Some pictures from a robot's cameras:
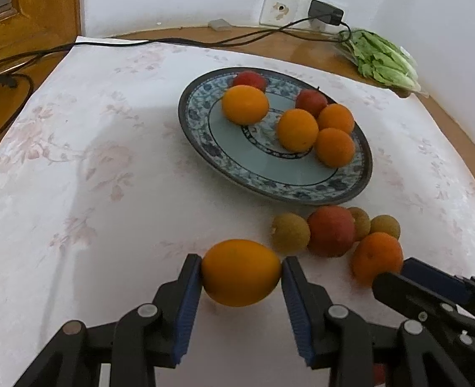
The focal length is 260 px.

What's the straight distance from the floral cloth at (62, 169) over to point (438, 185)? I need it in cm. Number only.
39
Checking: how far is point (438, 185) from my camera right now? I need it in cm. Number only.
25
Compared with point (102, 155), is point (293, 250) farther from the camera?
No
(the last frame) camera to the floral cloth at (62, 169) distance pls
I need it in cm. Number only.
15
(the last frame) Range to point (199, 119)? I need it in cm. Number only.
20
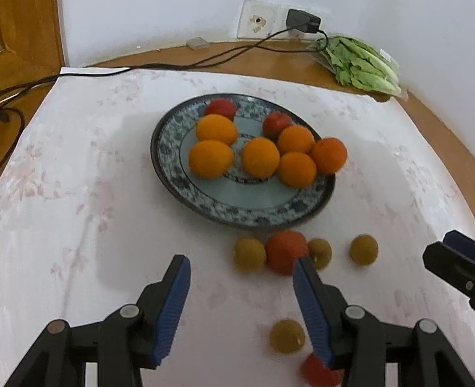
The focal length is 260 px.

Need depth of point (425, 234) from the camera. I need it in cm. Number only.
24
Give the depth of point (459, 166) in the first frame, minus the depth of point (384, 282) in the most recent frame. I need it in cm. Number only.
10
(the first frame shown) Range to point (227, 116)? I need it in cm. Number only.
20
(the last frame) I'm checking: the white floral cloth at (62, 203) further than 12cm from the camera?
Yes
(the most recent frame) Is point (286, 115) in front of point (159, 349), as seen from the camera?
No
